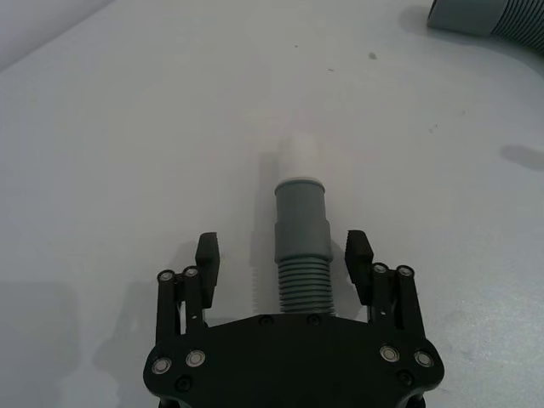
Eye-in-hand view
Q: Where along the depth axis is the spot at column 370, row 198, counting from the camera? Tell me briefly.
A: The camera is 18.6 centimetres from the spot at column 370, row 198.
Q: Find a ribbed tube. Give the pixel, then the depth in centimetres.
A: column 300, row 246, 15.5 centimetres
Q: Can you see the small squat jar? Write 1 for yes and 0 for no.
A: 0
